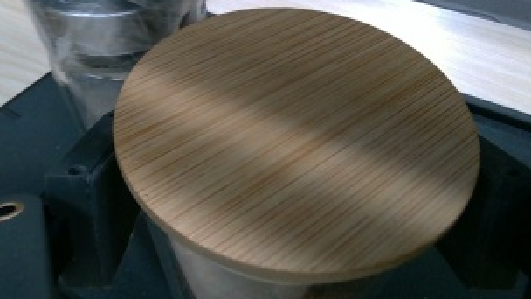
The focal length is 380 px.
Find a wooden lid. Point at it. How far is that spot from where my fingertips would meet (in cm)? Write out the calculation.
Where the fingertips would meet: pixel (268, 131), depth ≈ 11.2 cm
Wooden lid: pixel (297, 140), depth ≈ 5.7 cm
Forward = object depth − fingertip depth = 5.7 − 11.2 = -5.5 cm
Right of the fingertips ≈ 0.0 cm
Down from the fingertips ≈ -0.3 cm
Total distance = √(forward² + right² + down²) = √((-5.5)² + 0.0² + (-0.3)²) = 5.5 cm
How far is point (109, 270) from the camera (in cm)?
7.2
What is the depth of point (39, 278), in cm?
4.9
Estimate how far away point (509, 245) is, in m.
0.068
